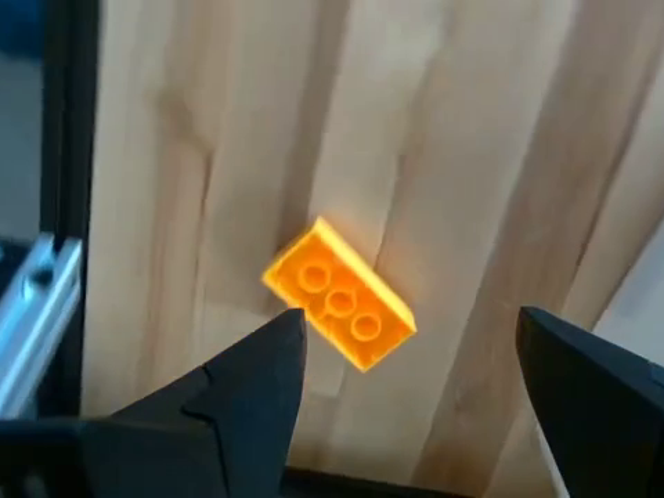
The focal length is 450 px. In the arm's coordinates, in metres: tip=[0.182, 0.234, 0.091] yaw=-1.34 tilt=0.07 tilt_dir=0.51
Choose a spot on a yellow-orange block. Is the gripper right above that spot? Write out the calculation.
Yellow-orange block: at (320, 277)
Going straight down, the gripper lands at: (401, 228)
Gap right in the image ≈ -0.035 m
Gap up in the image ≈ -0.017 m
Image right, in the arm's axes = (cos(yaw), sin(yaw)) = (cos(-1.34), sin(-1.34)) = (0.229, -0.973)
Image up, in the arm's axes = (-sin(yaw), cos(yaw)) = (0.973, 0.229)
Move = gap right · image right + gap up · image up = -0.035 · (0.229, -0.973) + (-0.017) · (0.973, 0.229) = (-0.025, 0.030) m
Target = tip + move = (0.182, 0.234) + (-0.025, 0.030) = (0.157, 0.264) m
Length of the move = √((-0.025)² + 0.030²) = 0.039 m
Lined up (within 0.02 m)? 0.039 ≥ 0.02, so no
